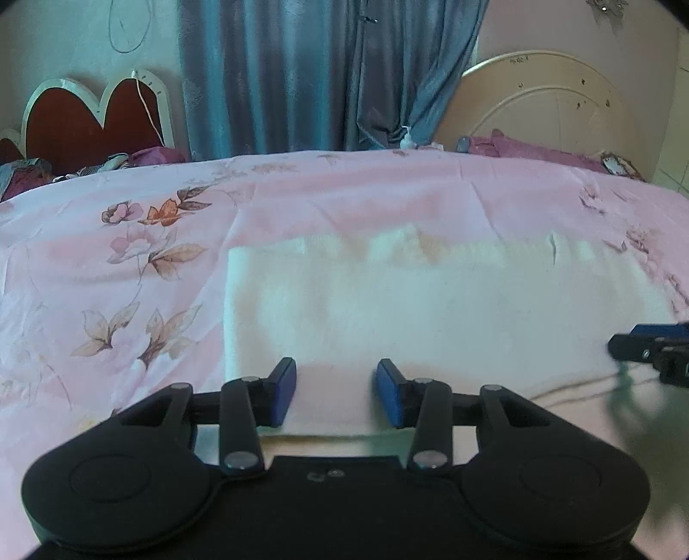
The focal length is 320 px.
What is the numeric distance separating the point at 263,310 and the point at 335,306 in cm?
4.4

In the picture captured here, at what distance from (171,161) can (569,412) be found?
5.109 ft

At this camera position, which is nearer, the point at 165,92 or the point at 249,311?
the point at 249,311

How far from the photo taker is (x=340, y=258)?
0.230m

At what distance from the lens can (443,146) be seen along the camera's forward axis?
1.391m

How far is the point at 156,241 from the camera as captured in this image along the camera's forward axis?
244 millimetres

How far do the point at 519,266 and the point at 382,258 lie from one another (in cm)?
11.5

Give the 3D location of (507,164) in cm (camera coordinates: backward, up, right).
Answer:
(-39.6, 18.7, 25.1)

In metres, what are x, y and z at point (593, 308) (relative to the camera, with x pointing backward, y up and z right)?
(-0.193, -0.013, 0.204)

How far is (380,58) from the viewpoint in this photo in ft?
3.642

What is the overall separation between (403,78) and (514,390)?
4.771ft

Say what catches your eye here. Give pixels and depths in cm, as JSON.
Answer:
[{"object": "cream round headboard", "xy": [551, 104], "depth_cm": 120.4}, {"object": "pink flowered bedsheet", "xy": [129, 241], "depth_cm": 24.3}, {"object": "white cloth", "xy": [431, 302], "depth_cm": 20.0}, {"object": "red heart-shaped headboard", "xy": [86, 121], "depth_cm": 106.9}]

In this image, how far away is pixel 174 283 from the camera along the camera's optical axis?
0.215 metres

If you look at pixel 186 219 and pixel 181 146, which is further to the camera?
pixel 181 146

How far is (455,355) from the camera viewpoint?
6.67 inches

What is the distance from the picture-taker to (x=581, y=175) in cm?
41.1

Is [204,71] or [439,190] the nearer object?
[439,190]

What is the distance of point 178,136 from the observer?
126.2cm
